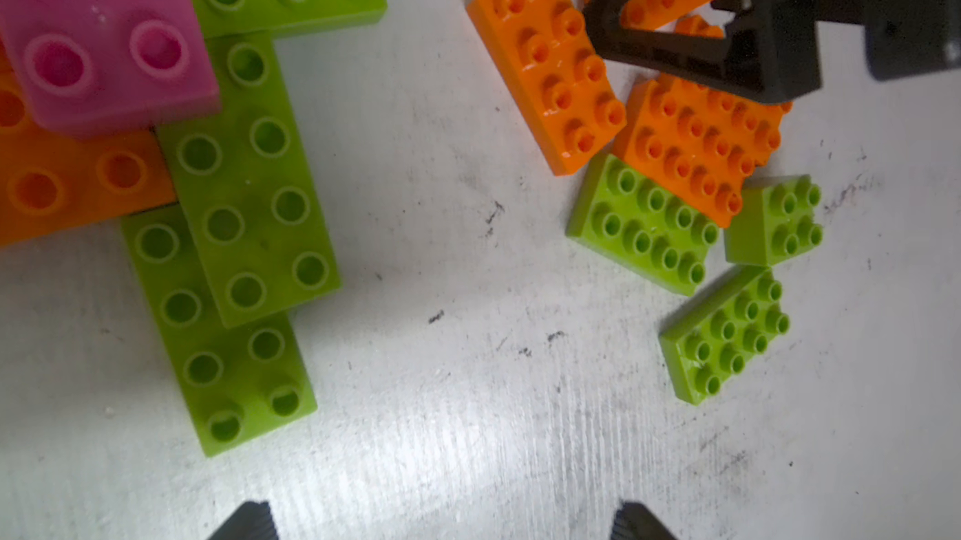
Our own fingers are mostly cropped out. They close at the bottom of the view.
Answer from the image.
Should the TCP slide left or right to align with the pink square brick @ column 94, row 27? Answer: From what I can see, left.
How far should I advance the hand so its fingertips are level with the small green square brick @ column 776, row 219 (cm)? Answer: 12 centimetres.
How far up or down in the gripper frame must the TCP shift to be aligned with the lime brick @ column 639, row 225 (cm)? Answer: Around 2 centimetres up, I think.
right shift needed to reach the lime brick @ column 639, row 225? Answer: yes
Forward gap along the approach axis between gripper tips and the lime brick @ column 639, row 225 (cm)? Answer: The lime brick @ column 639, row 225 is 10 centimetres ahead.
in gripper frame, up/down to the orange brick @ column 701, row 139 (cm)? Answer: That's 5 centimetres up, gripper frame.
